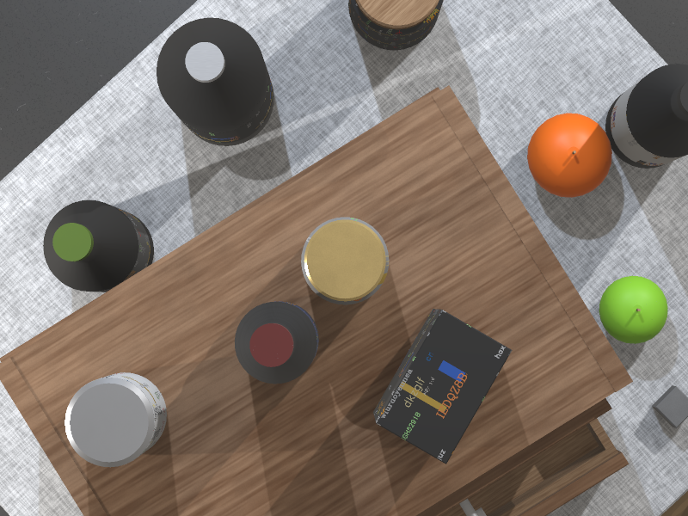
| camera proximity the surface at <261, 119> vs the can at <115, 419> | can at <115, 419> |
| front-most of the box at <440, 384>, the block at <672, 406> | box |
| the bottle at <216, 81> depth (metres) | 1.74 |
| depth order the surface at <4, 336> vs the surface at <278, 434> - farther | surface at <4, 336> |
